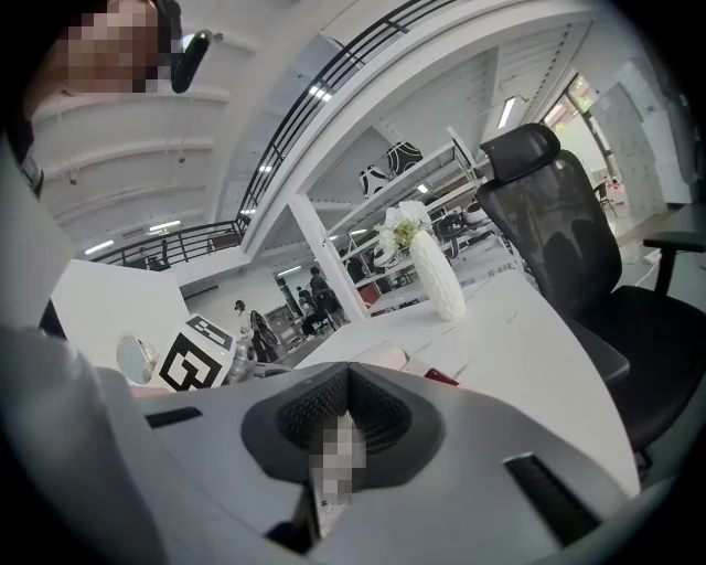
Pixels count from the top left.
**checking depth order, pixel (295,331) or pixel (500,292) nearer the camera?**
pixel (500,292)

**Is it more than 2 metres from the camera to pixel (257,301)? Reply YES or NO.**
YES

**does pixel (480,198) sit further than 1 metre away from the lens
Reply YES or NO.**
NO

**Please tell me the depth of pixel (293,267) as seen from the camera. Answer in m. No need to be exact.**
approx. 5.7 metres

